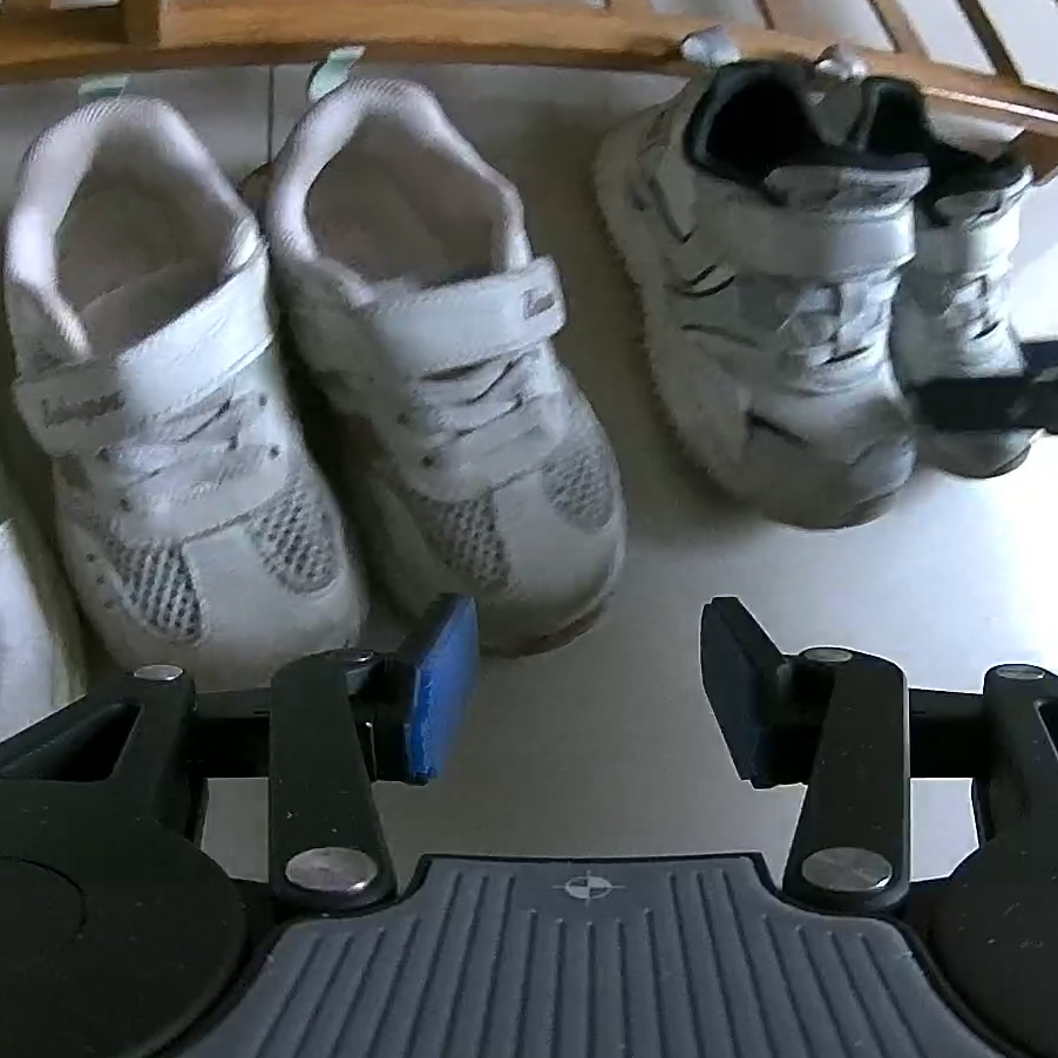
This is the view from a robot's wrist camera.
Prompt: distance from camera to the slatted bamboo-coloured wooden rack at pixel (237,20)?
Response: Looking through the camera, the slatted bamboo-coloured wooden rack at pixel (237,20) is about 21.9 centimeters away.

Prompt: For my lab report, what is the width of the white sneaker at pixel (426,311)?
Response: To fit around the white sneaker at pixel (426,311), the fingers should spread 5.7 centimeters.

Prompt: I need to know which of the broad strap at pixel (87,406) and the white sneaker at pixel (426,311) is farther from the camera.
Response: Of the broad strap at pixel (87,406) and the white sneaker at pixel (426,311), the more remote from the camera is the white sneaker.

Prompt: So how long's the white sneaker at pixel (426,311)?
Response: Measured along its longest side, the white sneaker at pixel (426,311) is about 14.8 centimeters.

